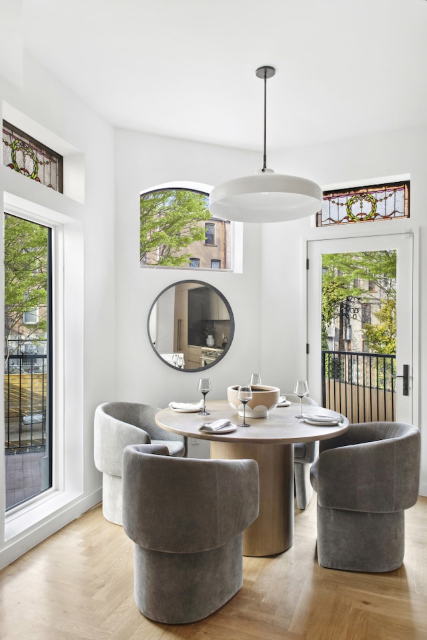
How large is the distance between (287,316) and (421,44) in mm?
2296

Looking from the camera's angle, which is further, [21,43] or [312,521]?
[312,521]

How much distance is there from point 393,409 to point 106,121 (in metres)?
3.37

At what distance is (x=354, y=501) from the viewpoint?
2.41 meters

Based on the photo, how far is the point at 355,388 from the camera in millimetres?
3967

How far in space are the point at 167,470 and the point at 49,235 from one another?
2119 mm

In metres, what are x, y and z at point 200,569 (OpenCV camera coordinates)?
(-0.06, 1.12, 2.02)

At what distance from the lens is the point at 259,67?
2867mm

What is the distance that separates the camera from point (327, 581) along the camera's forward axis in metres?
2.38

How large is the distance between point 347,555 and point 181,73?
3.10 metres

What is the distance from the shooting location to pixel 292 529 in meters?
2.78

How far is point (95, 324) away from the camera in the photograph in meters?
3.48

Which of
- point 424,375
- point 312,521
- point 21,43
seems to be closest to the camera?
point 21,43

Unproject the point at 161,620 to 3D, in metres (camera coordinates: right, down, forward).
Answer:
(-0.23, 1.35, 2.02)

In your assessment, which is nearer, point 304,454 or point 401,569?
point 401,569

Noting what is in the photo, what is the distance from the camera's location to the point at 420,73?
2936mm

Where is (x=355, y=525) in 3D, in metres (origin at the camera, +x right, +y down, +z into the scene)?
(0.77, 1.12, 2.44)

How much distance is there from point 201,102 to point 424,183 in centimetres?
192

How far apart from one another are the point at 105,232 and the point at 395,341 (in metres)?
2.59

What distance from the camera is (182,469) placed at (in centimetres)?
192

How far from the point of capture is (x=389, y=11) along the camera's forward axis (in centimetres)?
233

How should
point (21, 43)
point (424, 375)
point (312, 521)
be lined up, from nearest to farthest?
1. point (21, 43)
2. point (312, 521)
3. point (424, 375)

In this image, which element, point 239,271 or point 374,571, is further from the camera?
point 239,271
